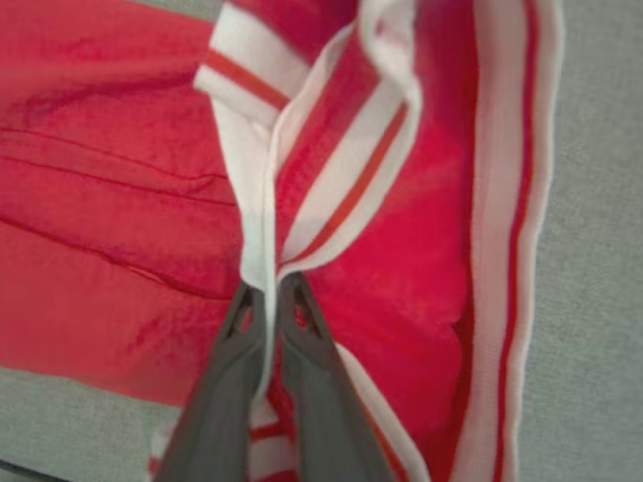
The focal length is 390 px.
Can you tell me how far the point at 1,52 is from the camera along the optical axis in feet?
0.427

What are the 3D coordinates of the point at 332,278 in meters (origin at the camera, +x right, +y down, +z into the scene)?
(0.004, 0.016, 0.167)

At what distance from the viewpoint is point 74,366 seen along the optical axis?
0.505ft

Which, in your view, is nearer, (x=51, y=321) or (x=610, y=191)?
(x=51, y=321)

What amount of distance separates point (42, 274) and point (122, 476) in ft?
0.338

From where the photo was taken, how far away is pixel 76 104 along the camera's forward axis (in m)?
0.141

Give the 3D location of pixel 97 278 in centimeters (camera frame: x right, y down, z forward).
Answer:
(-9.1, 1.5, 14.7)

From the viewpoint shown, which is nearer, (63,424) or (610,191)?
(63,424)

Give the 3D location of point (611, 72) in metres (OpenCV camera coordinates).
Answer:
(0.129, -0.076, 0.194)

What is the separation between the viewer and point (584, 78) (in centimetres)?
19.1

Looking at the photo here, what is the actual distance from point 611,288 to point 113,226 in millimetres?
224

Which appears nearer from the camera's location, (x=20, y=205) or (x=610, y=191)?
(x=20, y=205)

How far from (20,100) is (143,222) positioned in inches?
2.59

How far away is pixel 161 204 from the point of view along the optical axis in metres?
0.151

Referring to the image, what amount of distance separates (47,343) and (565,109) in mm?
248

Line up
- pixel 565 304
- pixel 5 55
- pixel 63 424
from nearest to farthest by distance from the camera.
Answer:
pixel 5 55 < pixel 63 424 < pixel 565 304

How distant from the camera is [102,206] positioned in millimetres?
146

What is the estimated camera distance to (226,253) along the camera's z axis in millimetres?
158

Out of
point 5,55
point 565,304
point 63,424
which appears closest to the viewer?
point 5,55

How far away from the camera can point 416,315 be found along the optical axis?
0.179 meters

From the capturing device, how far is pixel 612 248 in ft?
0.646

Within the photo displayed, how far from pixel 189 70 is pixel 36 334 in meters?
0.128

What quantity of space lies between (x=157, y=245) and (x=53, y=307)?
0.051 m
